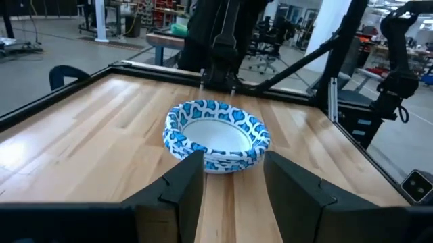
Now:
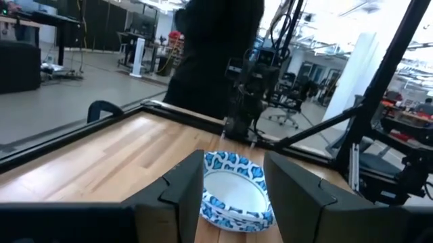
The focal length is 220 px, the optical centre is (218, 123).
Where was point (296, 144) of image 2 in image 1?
[276, 86]
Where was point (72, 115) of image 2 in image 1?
[41, 92]
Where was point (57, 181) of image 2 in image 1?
[26, 153]
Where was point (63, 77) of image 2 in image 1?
[19, 52]
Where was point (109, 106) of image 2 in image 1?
[72, 71]
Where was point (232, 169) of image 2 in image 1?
[212, 116]
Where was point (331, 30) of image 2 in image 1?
out of view
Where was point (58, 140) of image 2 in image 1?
[19, 112]
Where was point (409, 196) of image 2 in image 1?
[383, 120]
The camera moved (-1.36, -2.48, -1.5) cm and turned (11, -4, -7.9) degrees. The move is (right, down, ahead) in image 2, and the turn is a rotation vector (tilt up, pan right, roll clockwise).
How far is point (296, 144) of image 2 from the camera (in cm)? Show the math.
Match in image 1: (276, 86)
Lens distortion: small
Without the rotation = (276, 86) rotated by (-11, 4, 7.9) degrees = (294, 138)
Parallax in y = 138 - 144 = -6 px, too small to triangulate
Depth by eye: about 85.7 cm
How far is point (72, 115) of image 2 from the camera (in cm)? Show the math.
Match in image 1: (41, 92)
Lens distortion: small
Without the rotation = (41, 92) rotated by (-11, 4, 7.9) degrees = (70, 113)
Parallax in x = 70 - 72 = -2 px, too small to triangulate
Depth by eye: about 258.8 cm
